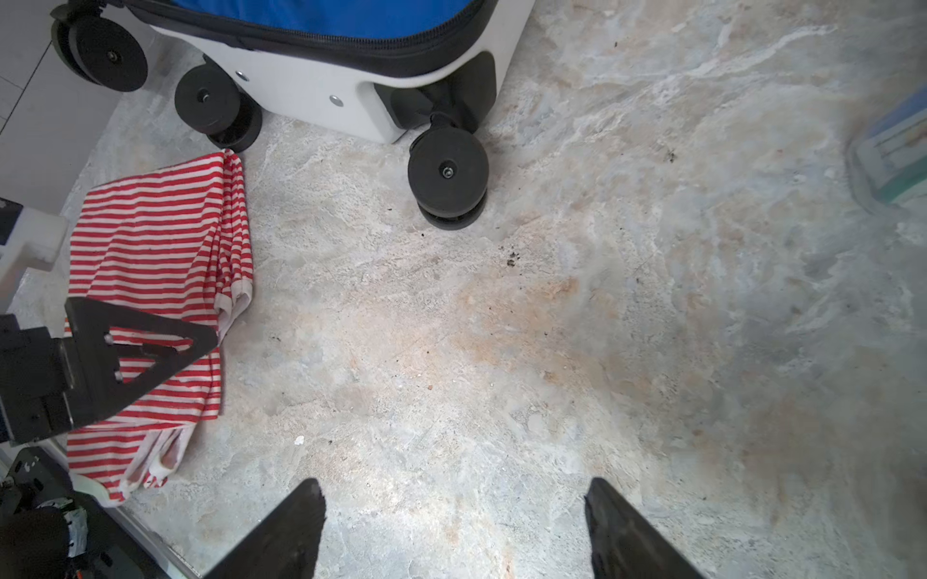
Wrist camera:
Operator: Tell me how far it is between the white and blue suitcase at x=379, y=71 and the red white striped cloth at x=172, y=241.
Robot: approximately 0.282m
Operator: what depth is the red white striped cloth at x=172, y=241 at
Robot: approximately 0.328m
